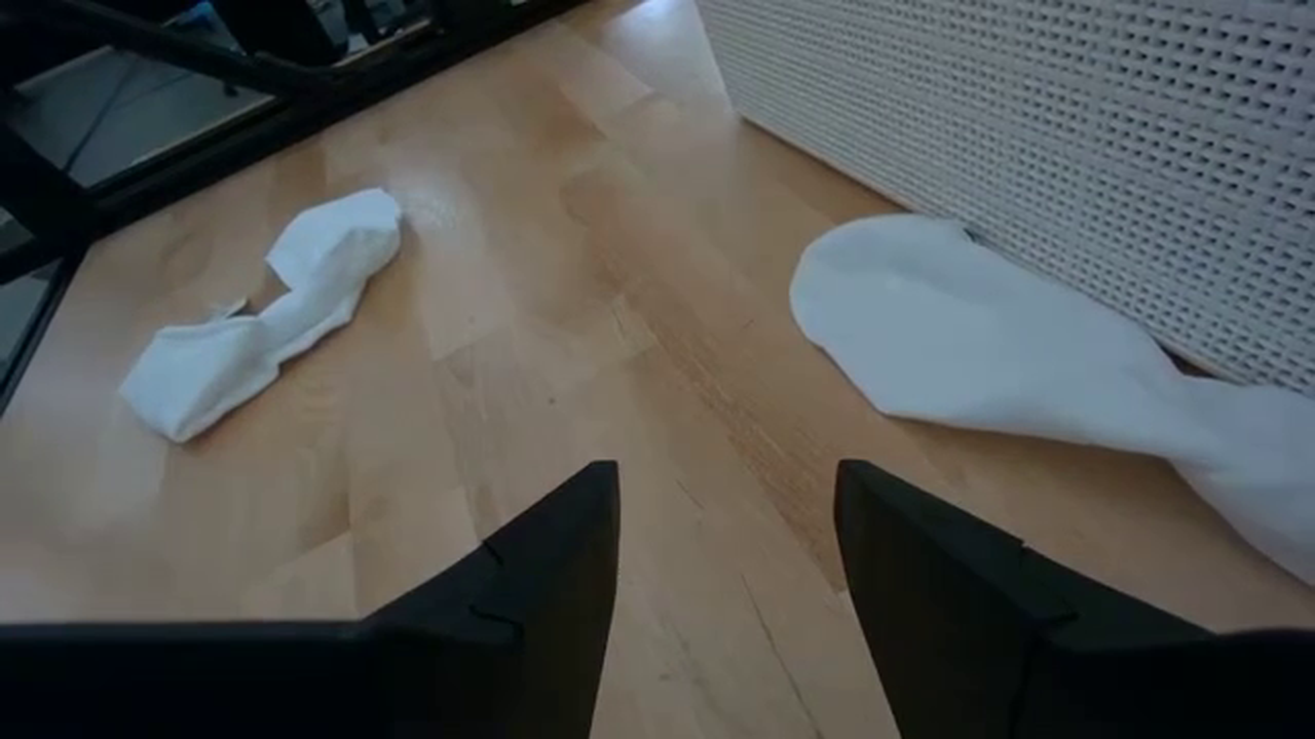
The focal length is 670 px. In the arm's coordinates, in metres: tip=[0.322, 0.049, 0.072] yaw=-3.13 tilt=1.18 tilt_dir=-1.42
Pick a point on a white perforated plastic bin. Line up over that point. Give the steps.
White perforated plastic bin: pixel (1090, 124)
Where the gripper would land: (811, 665)
Gap right in the picture ≈ 0.100 m
Gap up in the picture ≈ 0.105 m
Picture right, in the arm's axes = (cos(yaw), sin(yaw)) = (cos(-3.13), sin(-3.13)) = (-1.000, -0.012)
Picture up, in the arm's axes = (-sin(yaw), cos(yaw)) = (0.012, -1.000)
Move = gap right · picture right + gap up · picture up = 0.100 · (-1.000, -0.012) + 0.105 · (0.012, -1.000) = (-0.099, -0.106) m
Goal = tip + move = (0.322, 0.049) + (-0.099, -0.106) = (0.223, -0.057) m
Length of the move = √((-0.099)² + (-0.106)²) = 0.145 m
Lined up before the move (within 0.02 m)? 0.145 ≥ 0.02, so no
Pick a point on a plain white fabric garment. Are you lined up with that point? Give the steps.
Plain white fabric garment: pixel (208, 362)
Where the gripper would land: (811, 665)
Gap right in the picture ≈ -0.255 m
Gap up in the picture ≈ 0.162 m
Picture right, in the arm's axes = (cos(yaw), sin(yaw)) = (cos(-3.13), sin(-3.13)) = (-1.000, -0.012)
Picture up, in the arm's axes = (-sin(yaw), cos(yaw)) = (0.012, -1.000)
Move = gap right · picture right + gap up · picture up = -0.255 · (-1.000, -0.012) + 0.162 · (0.012, -1.000) = (0.257, -0.159) m
Goal = tip + move = (0.322, 0.049) + (0.257, -0.159) = (0.579, -0.110) m
Length of the move = √(0.257² + (-0.159)²) = 0.302 m
Lined up (within 0.02 m)? 0.302 ≥ 0.02, so no
